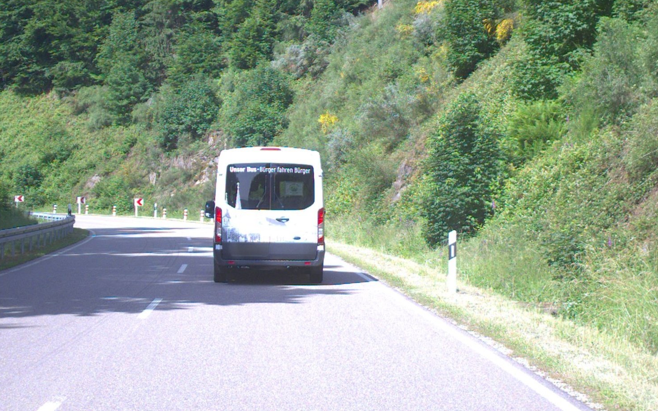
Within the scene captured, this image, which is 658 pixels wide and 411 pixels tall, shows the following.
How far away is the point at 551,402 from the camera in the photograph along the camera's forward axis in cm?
1170

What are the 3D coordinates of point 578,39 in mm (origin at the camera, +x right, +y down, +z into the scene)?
(7786, -5150, 47870)

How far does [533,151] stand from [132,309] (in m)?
24.5

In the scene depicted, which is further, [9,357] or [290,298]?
[290,298]

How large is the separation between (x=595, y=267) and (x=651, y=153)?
6587 mm

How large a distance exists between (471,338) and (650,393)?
5.43 meters

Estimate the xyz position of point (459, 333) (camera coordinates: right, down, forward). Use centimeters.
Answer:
(152, 148, 1783)

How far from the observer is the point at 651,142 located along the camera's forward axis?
94.6ft

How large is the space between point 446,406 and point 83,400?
2.76m

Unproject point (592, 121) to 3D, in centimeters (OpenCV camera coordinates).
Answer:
(675, -214, 3933)

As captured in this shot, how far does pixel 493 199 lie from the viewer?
3915 cm

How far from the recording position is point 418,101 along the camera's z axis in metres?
65.9

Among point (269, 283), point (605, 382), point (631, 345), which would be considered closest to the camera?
point (605, 382)

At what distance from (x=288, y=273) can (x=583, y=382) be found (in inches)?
588

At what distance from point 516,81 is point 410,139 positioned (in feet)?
33.0

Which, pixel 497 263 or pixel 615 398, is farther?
pixel 497 263

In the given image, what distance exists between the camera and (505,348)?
53.0 ft

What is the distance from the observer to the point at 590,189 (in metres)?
32.8

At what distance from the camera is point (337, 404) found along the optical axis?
11.6 metres

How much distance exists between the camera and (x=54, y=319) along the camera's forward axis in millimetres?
19371

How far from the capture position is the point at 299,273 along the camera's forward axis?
27.6 meters

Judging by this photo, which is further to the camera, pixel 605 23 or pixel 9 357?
pixel 605 23

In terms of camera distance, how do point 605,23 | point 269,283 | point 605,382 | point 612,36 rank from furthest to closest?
1. point 605,23
2. point 612,36
3. point 269,283
4. point 605,382
